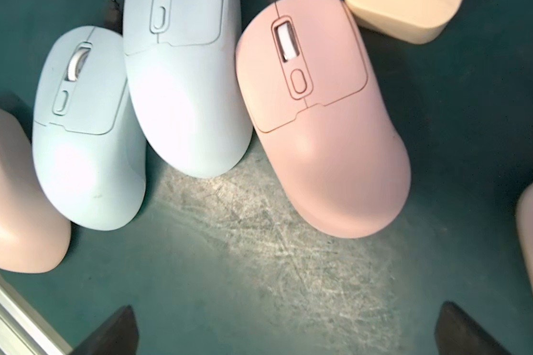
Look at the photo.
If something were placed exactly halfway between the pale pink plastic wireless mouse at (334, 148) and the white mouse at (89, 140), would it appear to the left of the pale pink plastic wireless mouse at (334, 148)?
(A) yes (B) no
A

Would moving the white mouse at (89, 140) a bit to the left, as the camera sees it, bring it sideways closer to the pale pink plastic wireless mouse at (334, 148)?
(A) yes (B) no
B

